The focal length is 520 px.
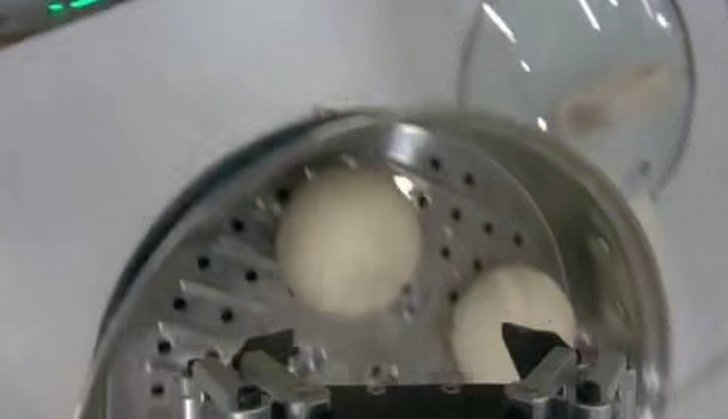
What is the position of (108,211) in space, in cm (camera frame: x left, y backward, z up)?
(18.5, -37.7, -0.2)

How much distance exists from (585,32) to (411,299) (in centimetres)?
35.1

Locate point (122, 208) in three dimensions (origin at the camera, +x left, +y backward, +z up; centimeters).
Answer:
(17.6, -37.9, 0.0)

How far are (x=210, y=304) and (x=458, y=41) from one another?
0.32 meters

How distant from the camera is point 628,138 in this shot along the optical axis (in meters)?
0.53

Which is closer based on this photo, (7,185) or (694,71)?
(7,185)

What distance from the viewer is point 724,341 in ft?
2.06

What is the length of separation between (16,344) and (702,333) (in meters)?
0.70

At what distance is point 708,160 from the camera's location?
57.4cm

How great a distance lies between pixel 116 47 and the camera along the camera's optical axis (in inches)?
14.44

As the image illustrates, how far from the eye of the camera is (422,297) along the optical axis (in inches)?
12.02

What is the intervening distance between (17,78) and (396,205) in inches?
10.96

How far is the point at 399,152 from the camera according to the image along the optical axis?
0.936ft

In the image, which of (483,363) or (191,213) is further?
(483,363)

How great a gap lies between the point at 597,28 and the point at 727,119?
0.700 feet

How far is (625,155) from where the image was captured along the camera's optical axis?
1.737 ft

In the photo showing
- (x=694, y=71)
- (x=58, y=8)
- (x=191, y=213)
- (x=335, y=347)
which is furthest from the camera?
(x=58, y=8)

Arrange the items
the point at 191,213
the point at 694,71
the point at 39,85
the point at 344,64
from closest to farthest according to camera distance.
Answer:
the point at 191,213
the point at 39,85
the point at 344,64
the point at 694,71

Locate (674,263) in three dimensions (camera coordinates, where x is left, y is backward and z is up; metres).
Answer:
(-0.356, -0.576, -0.062)

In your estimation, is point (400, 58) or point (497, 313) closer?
point (497, 313)

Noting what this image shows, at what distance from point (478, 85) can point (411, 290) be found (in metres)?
0.24

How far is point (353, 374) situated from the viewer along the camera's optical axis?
29.5 centimetres

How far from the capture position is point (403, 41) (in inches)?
17.21
